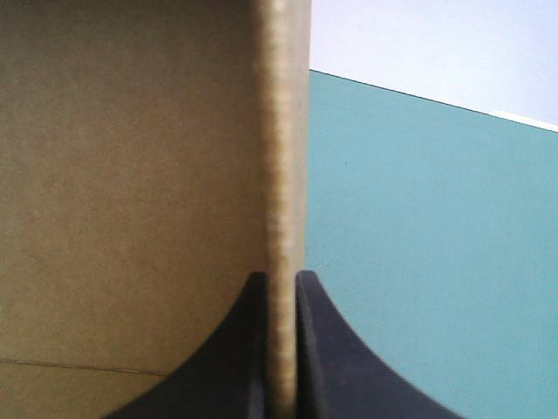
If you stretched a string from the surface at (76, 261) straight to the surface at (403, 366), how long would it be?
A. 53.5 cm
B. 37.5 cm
B.
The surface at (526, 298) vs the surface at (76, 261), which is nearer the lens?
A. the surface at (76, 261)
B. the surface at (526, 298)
A.
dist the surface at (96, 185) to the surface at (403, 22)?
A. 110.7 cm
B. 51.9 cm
B.
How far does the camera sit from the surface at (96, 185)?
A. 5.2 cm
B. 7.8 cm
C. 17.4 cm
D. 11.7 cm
C.
